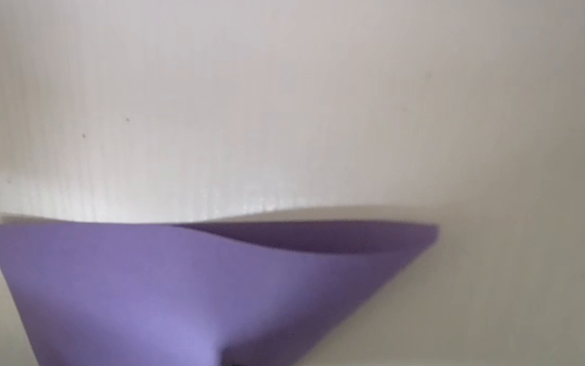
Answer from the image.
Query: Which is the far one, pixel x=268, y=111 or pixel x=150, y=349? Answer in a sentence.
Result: Pixel x=150, y=349 is deeper.
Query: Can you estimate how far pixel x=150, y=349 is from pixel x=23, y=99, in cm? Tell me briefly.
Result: Looks like 7.2 centimeters.
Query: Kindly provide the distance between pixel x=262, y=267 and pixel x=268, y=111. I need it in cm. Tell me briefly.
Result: Roughly 3.1 centimeters in a straight line.
